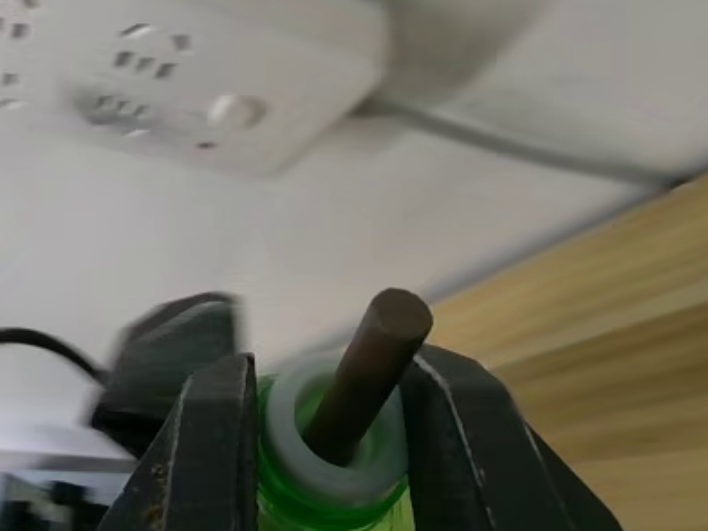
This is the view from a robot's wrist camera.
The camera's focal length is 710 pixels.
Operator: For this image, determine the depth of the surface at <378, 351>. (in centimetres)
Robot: about 7.6 centimetres
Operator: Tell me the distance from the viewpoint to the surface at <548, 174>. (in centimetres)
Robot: about 33.3 centimetres
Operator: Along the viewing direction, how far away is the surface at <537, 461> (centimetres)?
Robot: about 7.3 centimetres
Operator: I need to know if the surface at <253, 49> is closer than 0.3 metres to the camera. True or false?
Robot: true
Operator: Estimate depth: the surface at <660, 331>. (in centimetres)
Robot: about 32.5 centimetres
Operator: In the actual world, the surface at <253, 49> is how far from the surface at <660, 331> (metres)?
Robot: about 0.224 metres
